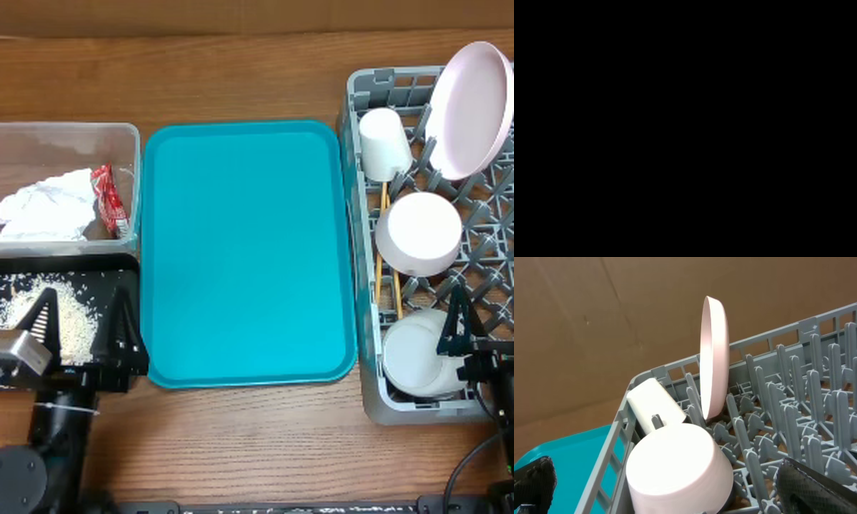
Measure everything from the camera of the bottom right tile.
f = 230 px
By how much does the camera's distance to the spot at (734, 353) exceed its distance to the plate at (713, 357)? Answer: ~0.208 m
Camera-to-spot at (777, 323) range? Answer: ~0.570 m
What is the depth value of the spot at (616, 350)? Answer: ~0.601 m
